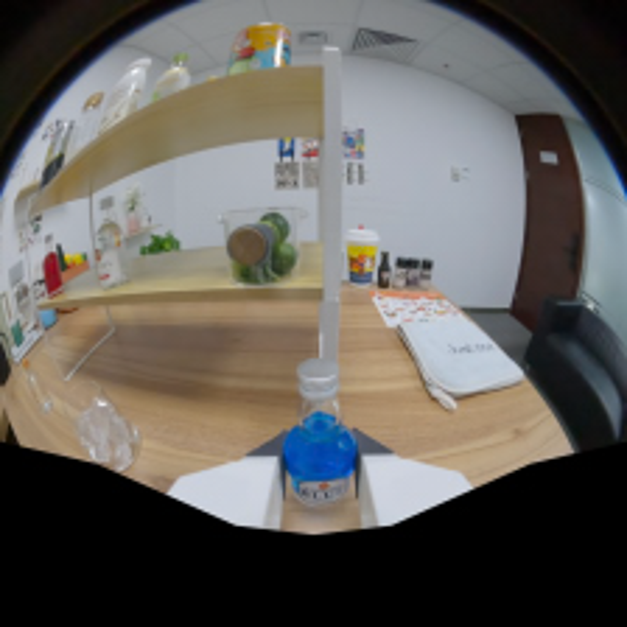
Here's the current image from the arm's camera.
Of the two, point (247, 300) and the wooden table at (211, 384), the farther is the wooden table at (211, 384).
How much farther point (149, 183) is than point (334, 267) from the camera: 1.165 meters.
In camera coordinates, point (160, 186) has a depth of 1.483 meters.
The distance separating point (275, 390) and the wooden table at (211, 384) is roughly 0.091 meters.
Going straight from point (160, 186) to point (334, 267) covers 2.089 meters.
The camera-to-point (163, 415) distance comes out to 0.242 meters.
